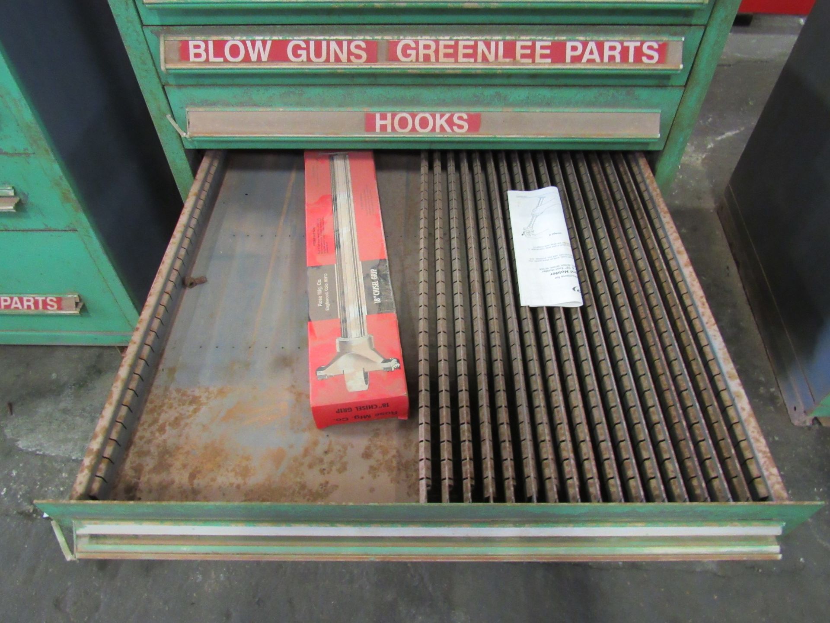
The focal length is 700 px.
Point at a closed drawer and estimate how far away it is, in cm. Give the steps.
Location: (427, 55)
Endpoints: (154, 55), (693, 55)
Span in the image = 693 − 154 = 539 px
True span ≈ 66.7 cm
Depth = focal length × true span / span in the image = 700 × 66.7 / 539 = 86.6 cm
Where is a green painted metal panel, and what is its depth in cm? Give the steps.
Location: (425, 518)
Endpoints: (59, 524), (820, 507)
Span in the image = √((820 − 59)² + (524 − 507)²) = 761 px
True span ≈ 75.3 cm
Depth = focal length × true span / span in the image = 700 × 75.3 / 761 = 69.3 cm
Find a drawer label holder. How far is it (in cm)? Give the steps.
Location: (422, 52)
Endpoints: (165, 52), (680, 52)
Span in the image = 680 − 165 = 515 px
True span ≈ 63.5 cm
Depth = focal length × true span / span in the image = 700 × 63.5 / 515 = 86.3 cm
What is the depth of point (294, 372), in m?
0.837
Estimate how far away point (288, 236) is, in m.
0.974
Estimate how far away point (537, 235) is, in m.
0.906
